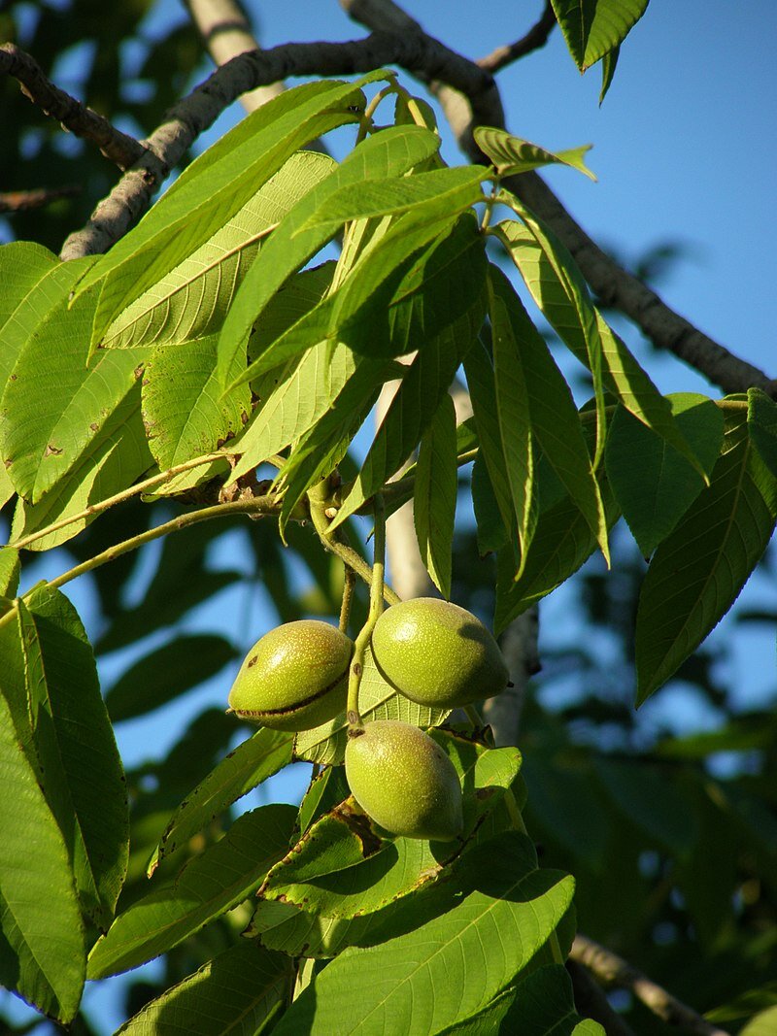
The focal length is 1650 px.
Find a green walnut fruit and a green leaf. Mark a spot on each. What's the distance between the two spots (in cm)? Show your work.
Green walnut fruit: pixel (437, 653), depth ≈ 58.2 cm
Green leaf: pixel (76, 743), depth ≈ 60.7 cm
Difference in the image plane ≈ 13.7 cm
Depth difference = 60.7 - 58.2 = 2.5 cm
Distance = √(difference in the image plane² + depth difference²) = √(13.7² + 2.5²) = 13.9 cm
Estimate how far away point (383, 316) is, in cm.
53.0
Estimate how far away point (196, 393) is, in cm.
65.6
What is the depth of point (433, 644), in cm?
58.3
